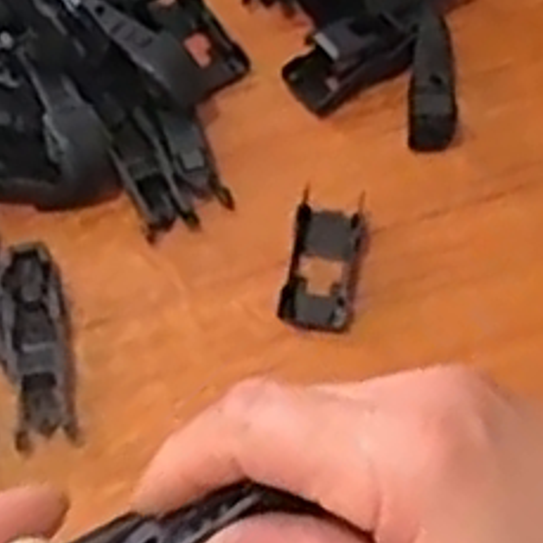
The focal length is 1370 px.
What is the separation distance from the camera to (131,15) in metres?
0.52

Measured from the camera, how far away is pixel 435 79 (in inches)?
20.08

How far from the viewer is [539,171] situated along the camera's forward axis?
1.703 feet

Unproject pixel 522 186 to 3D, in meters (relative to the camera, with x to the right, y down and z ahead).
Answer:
(0.095, -0.032, 0.515)

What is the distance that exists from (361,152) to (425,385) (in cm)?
21.6

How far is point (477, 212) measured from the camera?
0.50 m

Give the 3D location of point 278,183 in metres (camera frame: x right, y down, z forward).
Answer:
(0.003, -0.032, 0.502)

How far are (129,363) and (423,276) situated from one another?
0.11 metres

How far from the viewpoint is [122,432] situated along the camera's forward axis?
17.86 inches

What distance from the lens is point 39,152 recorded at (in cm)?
49.3

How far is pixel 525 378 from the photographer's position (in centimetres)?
46.3

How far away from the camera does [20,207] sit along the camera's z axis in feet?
1.64

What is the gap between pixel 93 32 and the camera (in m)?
0.51

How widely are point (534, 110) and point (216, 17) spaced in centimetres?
13.3

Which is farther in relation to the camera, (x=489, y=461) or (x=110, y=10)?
(x=110, y=10)

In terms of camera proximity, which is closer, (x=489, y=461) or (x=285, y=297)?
(x=489, y=461)

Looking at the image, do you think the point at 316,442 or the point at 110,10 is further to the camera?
the point at 110,10

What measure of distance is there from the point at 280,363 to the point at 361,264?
0.164 feet

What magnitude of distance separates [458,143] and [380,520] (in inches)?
9.75

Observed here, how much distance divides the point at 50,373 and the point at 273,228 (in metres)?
0.10

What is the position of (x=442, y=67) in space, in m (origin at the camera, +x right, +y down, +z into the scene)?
(0.065, -0.077, 0.517)
